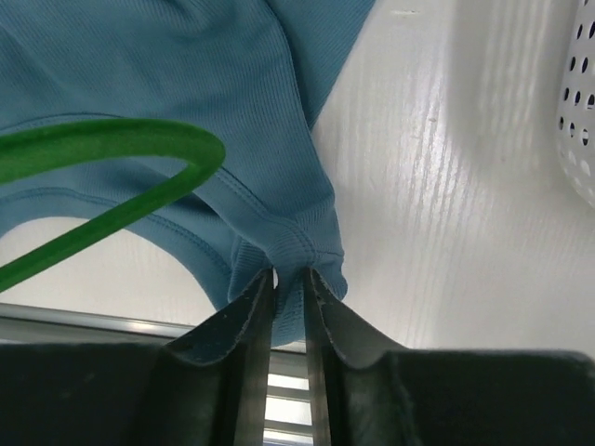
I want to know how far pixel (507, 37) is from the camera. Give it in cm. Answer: 15.4
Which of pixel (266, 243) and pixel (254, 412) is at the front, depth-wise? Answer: pixel (254, 412)
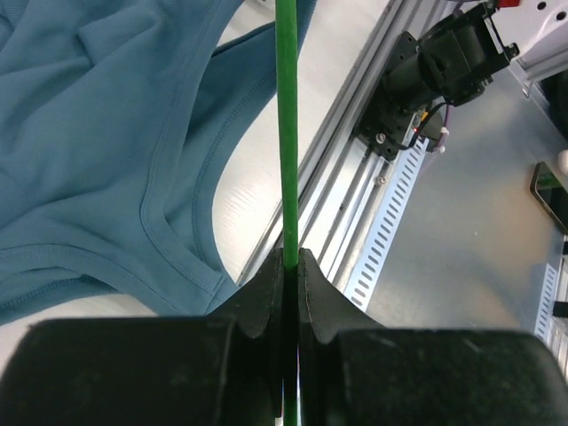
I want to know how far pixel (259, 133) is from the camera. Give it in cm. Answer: 36.9
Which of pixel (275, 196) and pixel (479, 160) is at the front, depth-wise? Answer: pixel (275, 196)
